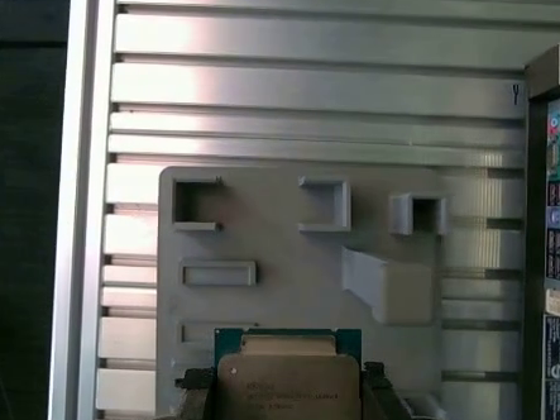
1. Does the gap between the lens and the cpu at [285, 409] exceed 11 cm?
yep
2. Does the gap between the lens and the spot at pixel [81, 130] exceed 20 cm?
yep
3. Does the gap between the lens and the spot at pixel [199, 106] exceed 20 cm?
yep
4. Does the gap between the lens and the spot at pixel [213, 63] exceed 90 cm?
nope
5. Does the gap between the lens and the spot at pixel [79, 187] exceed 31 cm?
yep
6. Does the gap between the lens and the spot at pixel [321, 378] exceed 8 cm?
yep
